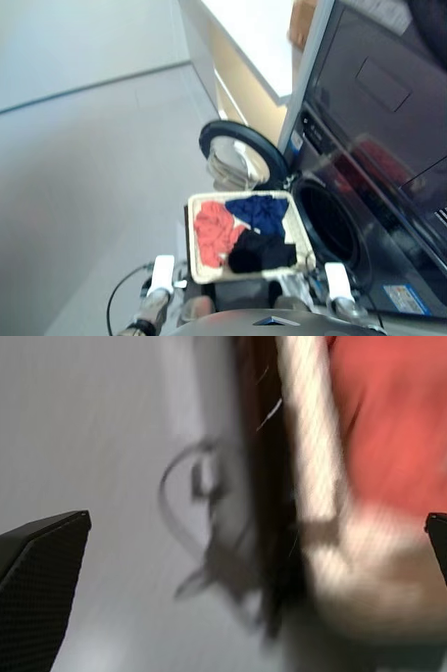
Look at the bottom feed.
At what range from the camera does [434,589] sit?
8.86 inches

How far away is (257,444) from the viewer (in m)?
0.263

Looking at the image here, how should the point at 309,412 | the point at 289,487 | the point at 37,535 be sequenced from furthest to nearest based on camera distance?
the point at 289,487 → the point at 309,412 → the point at 37,535

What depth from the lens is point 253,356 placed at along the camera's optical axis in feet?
0.833

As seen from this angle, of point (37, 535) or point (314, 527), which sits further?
point (314, 527)

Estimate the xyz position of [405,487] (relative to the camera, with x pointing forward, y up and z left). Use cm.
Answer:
(26.3, 1.1, -11.9)

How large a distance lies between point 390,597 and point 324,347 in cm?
15.8

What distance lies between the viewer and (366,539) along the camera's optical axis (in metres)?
0.255

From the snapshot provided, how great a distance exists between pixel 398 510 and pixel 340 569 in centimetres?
8.8

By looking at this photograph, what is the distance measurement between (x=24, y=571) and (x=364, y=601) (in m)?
0.171

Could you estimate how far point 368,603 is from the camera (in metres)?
0.203

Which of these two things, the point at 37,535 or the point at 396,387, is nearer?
the point at 37,535

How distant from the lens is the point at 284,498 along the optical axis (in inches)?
10.53

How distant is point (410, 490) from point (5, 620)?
25.3 cm

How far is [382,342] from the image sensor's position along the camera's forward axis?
261 millimetres

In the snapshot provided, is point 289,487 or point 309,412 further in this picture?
point 289,487

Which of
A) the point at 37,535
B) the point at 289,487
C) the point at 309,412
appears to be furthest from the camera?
the point at 289,487

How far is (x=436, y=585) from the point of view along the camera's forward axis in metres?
0.228

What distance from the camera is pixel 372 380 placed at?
26.0 centimetres

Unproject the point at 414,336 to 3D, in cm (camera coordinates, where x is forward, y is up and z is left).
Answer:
(26.3, 11.1, -12.7)

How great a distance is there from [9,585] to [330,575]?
0.519ft

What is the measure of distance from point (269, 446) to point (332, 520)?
0.081 m

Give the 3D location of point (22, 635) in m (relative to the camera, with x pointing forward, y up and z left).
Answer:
(0.075, -0.025, 0.038)
